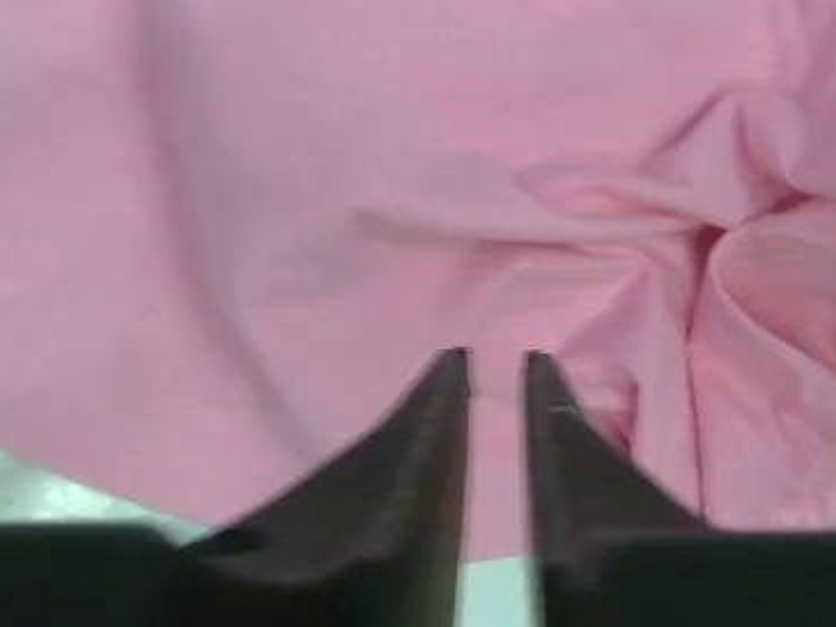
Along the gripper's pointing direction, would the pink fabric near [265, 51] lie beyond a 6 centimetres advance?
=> yes
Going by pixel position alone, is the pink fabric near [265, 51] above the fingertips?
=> yes
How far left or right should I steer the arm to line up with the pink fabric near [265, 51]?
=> left by 7.7 centimetres
